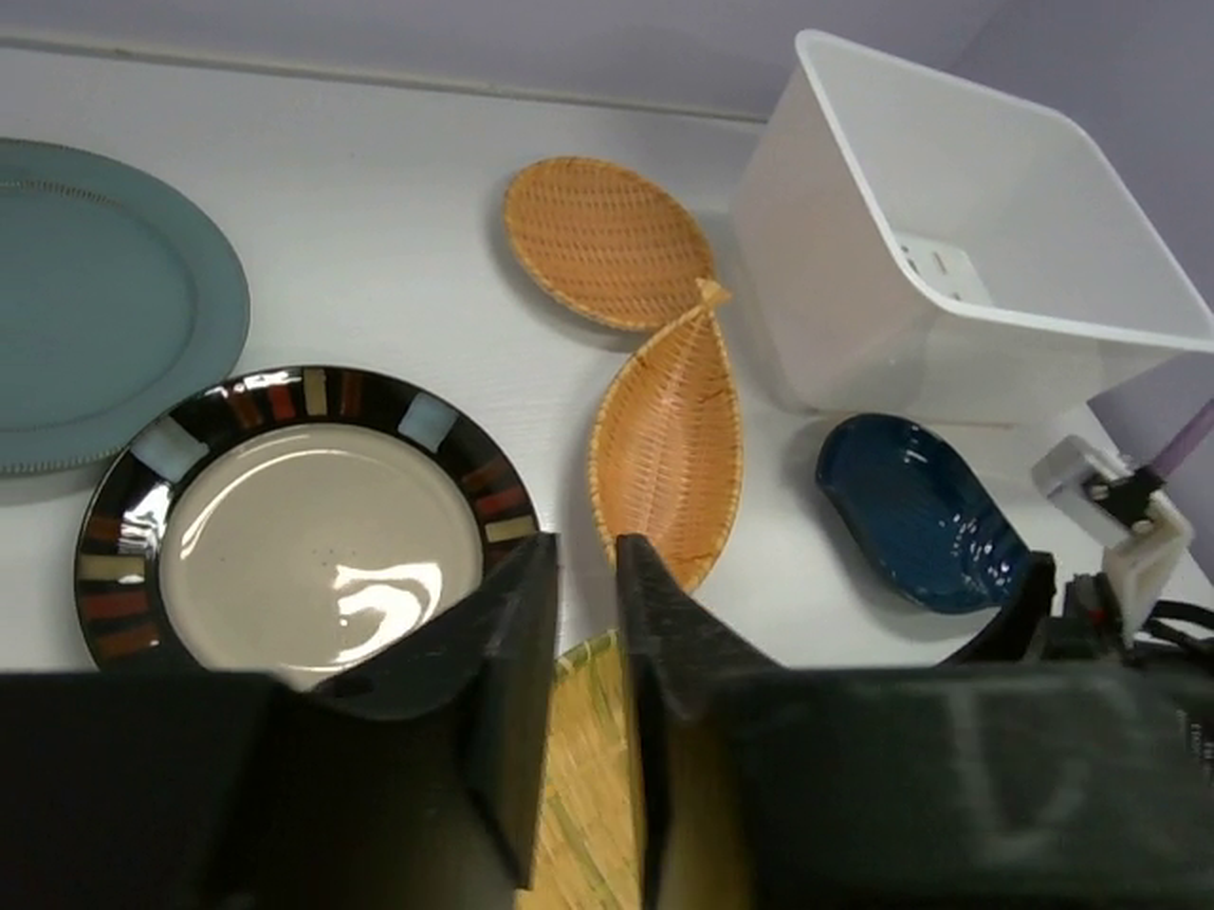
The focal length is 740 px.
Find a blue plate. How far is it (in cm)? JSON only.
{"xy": [917, 510], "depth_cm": 55.2}
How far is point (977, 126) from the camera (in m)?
0.646
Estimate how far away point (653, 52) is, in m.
0.690
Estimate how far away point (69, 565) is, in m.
0.344
